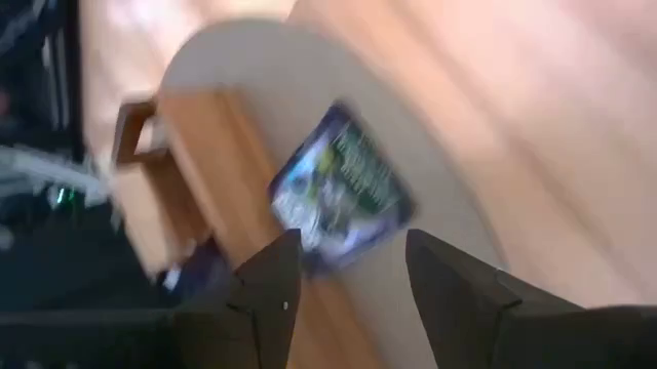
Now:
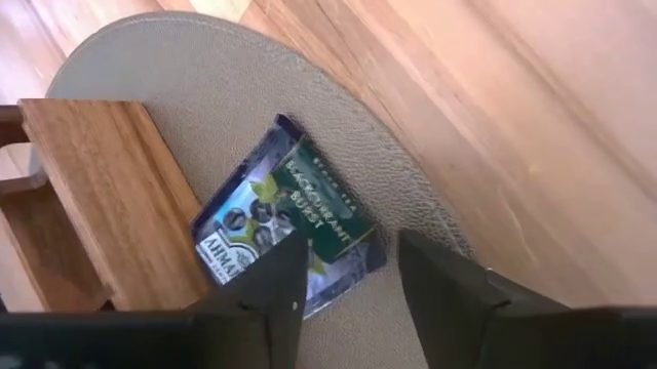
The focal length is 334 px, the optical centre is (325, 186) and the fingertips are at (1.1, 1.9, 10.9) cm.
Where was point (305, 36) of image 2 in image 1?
[347, 37]
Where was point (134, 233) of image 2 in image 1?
[229, 188]
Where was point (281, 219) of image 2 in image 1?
[333, 185]
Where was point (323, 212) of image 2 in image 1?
[364, 182]
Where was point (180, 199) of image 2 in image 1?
[259, 164]
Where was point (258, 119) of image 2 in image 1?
[319, 102]
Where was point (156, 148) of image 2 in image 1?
[242, 125]
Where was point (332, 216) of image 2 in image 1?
[370, 186]
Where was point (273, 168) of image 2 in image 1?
[329, 145]
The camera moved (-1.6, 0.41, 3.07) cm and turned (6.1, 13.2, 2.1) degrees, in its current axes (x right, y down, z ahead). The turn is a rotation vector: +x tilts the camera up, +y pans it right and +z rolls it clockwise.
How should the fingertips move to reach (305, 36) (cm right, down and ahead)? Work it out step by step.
Match in image 1: (347, 37)
Lens distortion: small
Without the rotation = (347, 37) rotated by (-6.1, -13.2, -2.1) degrees = (265, 77)
Disparity in y = 77 - 36 = 41 px
Pixels from centre = 77 - 186 = -109 px
Depth = (focal length * move down - pixels from centre * move ahead) / disparity = (334 * 0.41 - (-109) * 3.07) / 41 = (136.94 - (-334.63)) / 41 = 471.57 / 41 = 11.5 cm
Right of the camera = (x - centre x) * depth / focal length = (305 - 325) * 11.5 / 334 = -0.7 cm
Down from the camera = (y - centre y) * depth / focal length = (36 - 186) * 11.5 / 334 = -5.2 cm
From the fingertips = (right, down, depth) - fingertips = (-0.7, -5.2, 11.5) - (1.1, 1.9, 10.9) = (-1.8, -7.1, 0.6) cm
Would closing now pinch that exact spot? no
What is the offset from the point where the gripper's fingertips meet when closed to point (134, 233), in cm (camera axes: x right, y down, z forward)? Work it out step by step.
Match in image 1: (229, 188)
Lens distortion: small
Without the rotation = (229, 188) rotated by (-6.1, -13.2, -2.1) degrees = (138, 231)
Disparity in x = 138 - 134 = 4 px, too small to triangulate
Depth ~ 13.3 cm
Right of the camera = (x - centre x) * depth / focal length = (134 - 325) * 13.3 / 334 = -7.6 cm
Down from the camera = (y - centre y) * depth / focal length = (233 - 186) * 13.3 / 334 = 1.9 cm
From the fingertips = (right, down, depth) - fingertips = (-7.6, 1.9, 13.3) - (1.1, 1.9, 10.9) = (-8.7, 0.0, 2.4) cm
Would closing now pinch that exact spot? no
